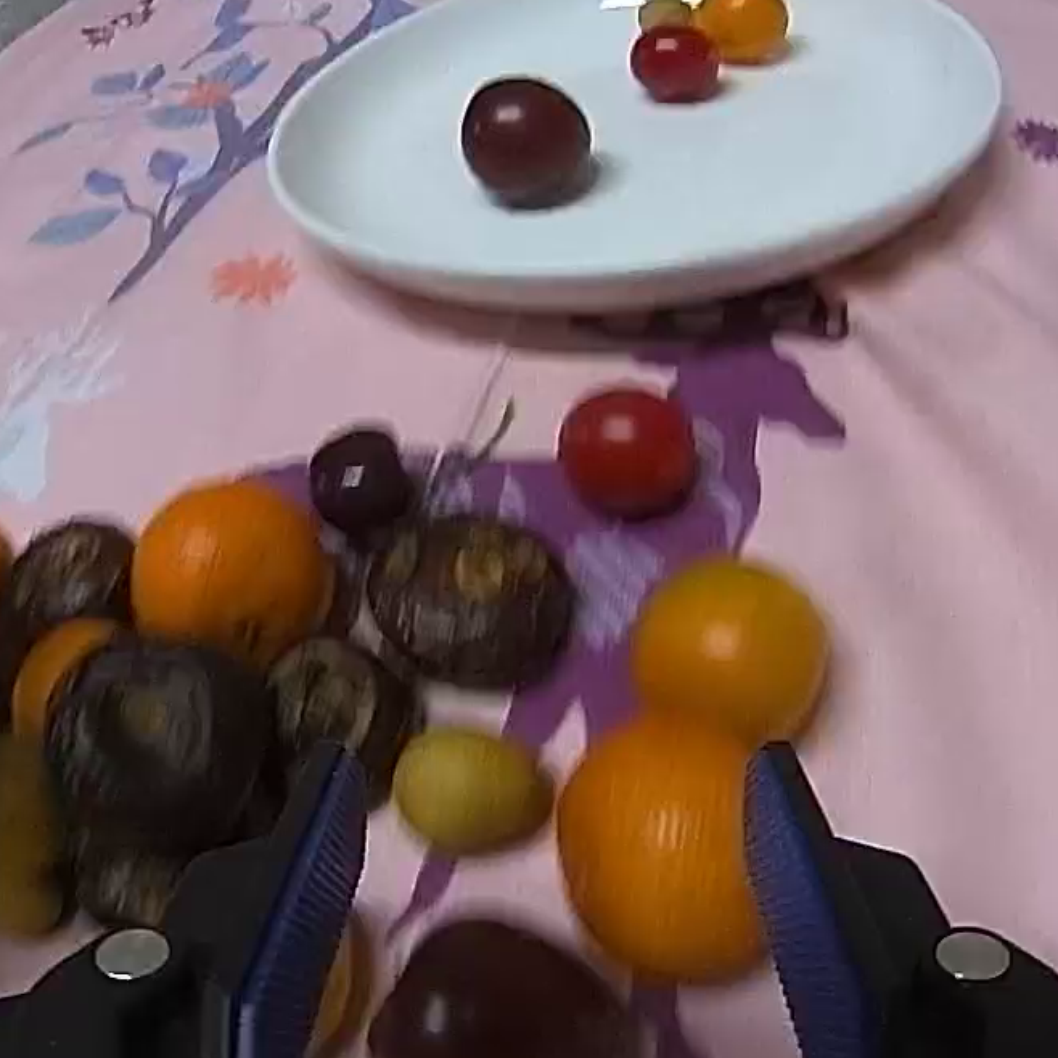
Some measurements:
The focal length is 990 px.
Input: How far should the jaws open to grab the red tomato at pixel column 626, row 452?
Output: 3.3 cm
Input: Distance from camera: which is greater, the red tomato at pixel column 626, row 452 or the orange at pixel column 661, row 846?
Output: the red tomato
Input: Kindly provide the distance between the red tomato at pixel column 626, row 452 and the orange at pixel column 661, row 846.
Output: 10.2 cm
